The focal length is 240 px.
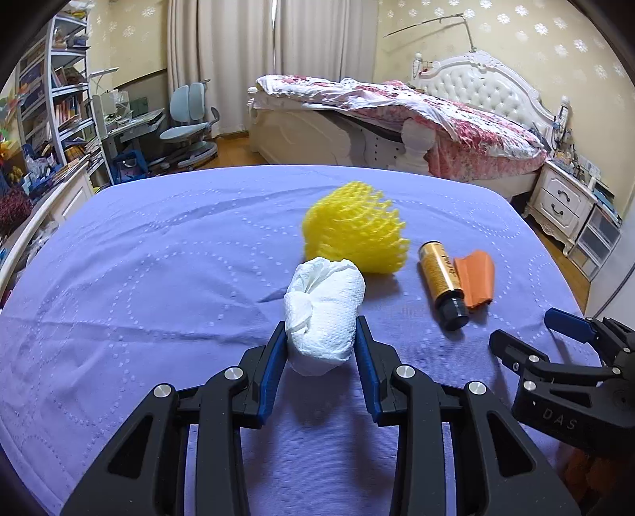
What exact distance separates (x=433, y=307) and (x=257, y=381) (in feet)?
0.441

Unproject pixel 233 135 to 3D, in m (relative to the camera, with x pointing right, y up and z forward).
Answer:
(-0.955, 1.480, 2.330)

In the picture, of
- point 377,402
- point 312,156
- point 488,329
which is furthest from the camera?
point 312,156

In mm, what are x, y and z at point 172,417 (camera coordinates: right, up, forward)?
(-45, -46, 54)

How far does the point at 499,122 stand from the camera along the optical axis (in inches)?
43.83

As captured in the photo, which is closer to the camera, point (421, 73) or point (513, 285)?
point (513, 285)

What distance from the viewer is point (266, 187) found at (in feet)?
0.923

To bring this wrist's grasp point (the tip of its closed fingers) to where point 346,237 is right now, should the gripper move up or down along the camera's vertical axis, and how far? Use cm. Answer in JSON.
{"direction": "up", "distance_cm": 5.2}

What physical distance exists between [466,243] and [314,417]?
210 millimetres

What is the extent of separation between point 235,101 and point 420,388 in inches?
112.51

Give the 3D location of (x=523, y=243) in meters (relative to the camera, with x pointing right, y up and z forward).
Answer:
(0.247, 0.028, 0.217)

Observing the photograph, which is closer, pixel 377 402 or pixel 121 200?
pixel 377 402

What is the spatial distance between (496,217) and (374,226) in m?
0.228

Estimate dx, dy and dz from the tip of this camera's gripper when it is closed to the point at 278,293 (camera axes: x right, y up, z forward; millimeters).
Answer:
(-28, 16, 36)

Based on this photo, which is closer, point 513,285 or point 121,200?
point 513,285

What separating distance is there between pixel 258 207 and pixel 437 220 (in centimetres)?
19.4

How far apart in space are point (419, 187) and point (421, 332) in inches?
8.56

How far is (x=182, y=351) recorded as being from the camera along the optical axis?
13.1 cm

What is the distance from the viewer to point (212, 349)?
0.134 metres

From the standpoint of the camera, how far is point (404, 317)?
0.507ft

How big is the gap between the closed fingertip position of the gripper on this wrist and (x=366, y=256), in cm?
5.5

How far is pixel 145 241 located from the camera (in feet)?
0.679

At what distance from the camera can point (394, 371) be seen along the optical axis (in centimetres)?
7.6

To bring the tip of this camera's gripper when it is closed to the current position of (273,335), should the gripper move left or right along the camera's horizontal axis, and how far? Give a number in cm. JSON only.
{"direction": "left", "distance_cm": 1.9}

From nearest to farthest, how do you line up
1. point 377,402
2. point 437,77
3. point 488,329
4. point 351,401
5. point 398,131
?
point 377,402 < point 351,401 < point 488,329 < point 398,131 < point 437,77

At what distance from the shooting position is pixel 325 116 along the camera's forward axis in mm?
839

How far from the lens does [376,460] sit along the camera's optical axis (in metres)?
0.092
